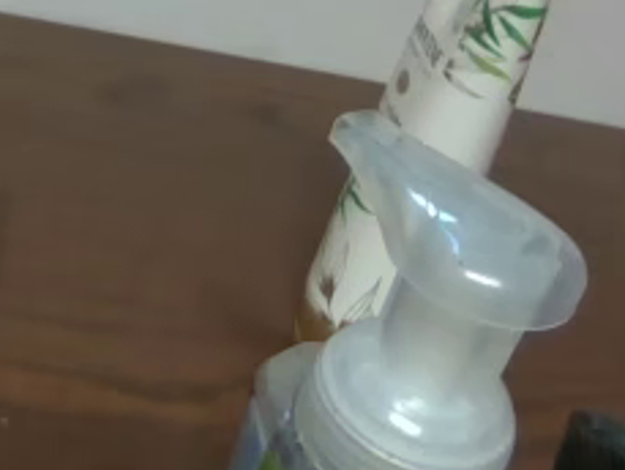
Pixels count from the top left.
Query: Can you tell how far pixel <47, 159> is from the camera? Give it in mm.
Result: It's 441 mm away.
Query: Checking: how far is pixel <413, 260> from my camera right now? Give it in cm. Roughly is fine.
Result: Roughly 16 cm from the viewpoint.
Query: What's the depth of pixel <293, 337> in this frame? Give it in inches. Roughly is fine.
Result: Maybe 15 in.
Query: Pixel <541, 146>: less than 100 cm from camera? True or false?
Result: true
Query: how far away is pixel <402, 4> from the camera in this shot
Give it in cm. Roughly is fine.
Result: About 61 cm.
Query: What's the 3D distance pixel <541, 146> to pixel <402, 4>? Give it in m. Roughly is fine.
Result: 0.13 m or so.
